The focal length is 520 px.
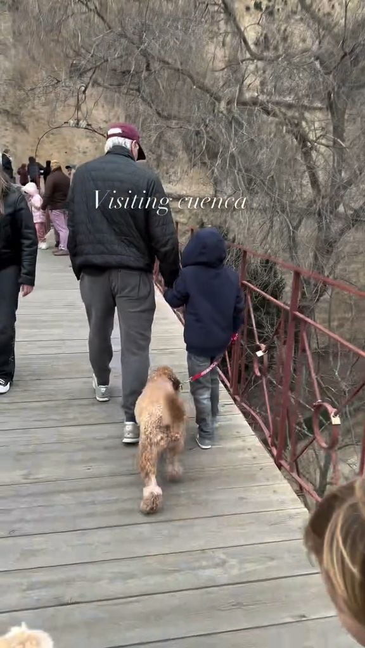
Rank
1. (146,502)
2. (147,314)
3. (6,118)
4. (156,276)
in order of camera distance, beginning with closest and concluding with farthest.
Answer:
(146,502), (147,314), (156,276), (6,118)

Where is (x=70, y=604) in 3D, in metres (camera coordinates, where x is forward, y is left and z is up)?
(1.73, 0.37, -0.93)

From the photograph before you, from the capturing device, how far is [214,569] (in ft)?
6.22

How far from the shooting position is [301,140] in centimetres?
816

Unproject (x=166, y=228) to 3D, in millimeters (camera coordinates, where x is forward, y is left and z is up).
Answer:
(2539, 75, 463)

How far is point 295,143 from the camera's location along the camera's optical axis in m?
8.21

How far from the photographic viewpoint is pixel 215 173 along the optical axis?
799 cm

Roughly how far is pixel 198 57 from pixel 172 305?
6672 millimetres

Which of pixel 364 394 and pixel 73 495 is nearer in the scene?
pixel 73 495

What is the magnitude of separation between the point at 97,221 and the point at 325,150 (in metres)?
6.75

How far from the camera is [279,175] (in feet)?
26.5

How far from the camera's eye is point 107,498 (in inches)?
90.1

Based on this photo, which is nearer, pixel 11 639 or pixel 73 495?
pixel 11 639

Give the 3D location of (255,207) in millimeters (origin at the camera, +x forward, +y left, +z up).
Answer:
(8016, -1123, 1783)

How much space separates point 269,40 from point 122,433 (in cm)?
752

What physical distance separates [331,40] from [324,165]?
1795mm

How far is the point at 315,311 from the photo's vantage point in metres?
8.40

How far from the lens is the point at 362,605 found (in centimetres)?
74

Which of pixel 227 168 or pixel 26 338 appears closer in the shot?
pixel 26 338

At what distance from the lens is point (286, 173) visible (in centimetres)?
814

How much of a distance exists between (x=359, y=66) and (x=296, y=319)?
646cm

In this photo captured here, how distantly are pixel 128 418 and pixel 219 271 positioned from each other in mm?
885

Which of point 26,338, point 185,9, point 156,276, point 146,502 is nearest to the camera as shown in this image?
point 146,502
